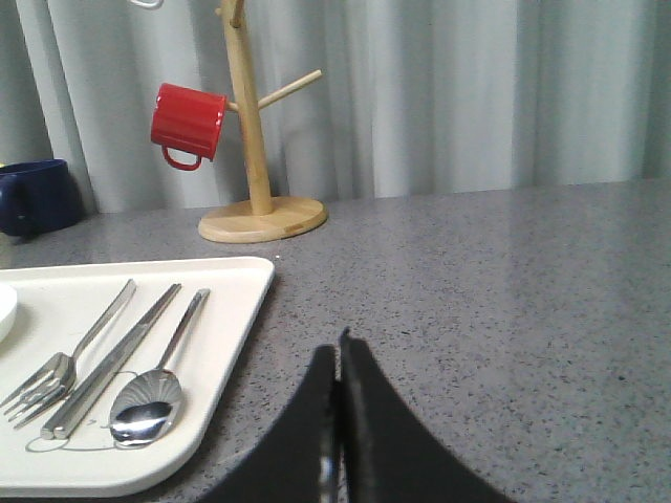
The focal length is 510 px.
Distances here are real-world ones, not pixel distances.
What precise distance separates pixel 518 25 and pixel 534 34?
0.94 inches

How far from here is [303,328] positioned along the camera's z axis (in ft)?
1.20

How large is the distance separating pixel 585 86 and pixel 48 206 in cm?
66.7

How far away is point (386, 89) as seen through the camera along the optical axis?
630mm

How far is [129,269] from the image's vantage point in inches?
18.90

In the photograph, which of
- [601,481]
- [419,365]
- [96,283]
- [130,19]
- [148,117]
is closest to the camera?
[601,481]

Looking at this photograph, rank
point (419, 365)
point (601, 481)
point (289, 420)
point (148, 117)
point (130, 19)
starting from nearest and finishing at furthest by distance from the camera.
1. point (289, 420)
2. point (601, 481)
3. point (419, 365)
4. point (130, 19)
5. point (148, 117)

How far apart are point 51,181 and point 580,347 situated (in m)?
0.61

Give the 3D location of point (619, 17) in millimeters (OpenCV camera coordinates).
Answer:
(323, -250, 586)

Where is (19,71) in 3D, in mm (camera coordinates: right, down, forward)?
(-419, -225, 698)

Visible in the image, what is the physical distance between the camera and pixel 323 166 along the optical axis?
0.68 meters

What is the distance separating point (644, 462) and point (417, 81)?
0.50 m

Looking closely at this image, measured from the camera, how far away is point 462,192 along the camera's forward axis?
0.67m

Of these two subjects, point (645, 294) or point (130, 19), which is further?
point (130, 19)

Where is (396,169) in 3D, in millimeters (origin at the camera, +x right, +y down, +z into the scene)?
(83, -90, 665)

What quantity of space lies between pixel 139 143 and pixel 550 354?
0.59m

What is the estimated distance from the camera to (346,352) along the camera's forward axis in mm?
110

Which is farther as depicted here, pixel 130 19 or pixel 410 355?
pixel 130 19

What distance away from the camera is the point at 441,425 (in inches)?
10.28

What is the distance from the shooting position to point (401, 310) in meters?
0.38

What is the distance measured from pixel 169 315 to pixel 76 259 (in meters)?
0.20

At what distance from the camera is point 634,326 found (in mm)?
333

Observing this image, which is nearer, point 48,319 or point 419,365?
point 419,365
